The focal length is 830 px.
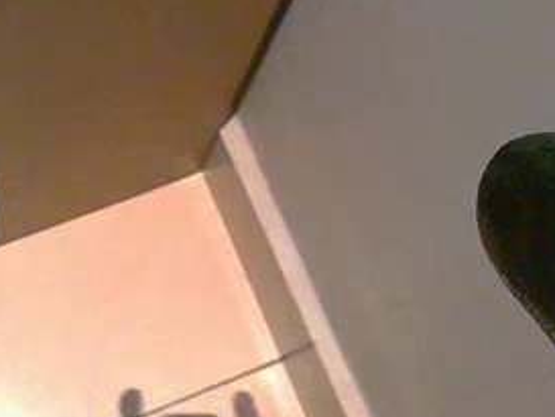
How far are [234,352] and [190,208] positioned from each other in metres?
0.134

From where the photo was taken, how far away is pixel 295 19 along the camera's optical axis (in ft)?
1.826

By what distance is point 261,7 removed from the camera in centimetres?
52.9

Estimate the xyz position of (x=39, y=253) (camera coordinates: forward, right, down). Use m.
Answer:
(0.713, -0.210, 0.038)

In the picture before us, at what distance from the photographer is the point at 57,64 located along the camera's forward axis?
0.462 meters

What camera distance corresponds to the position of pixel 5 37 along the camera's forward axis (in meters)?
0.411

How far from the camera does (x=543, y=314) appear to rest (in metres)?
0.099

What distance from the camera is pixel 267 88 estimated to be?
2.112 feet

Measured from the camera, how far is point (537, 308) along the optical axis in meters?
0.100

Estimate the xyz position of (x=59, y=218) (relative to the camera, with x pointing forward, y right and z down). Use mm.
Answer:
(713, -192, 8)

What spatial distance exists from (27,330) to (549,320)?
2.132 feet

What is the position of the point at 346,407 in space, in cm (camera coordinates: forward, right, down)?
(69.2, 5.2, 15.6)

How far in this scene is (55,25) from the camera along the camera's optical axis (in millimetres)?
426

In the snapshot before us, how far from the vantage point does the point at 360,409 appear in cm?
68.1
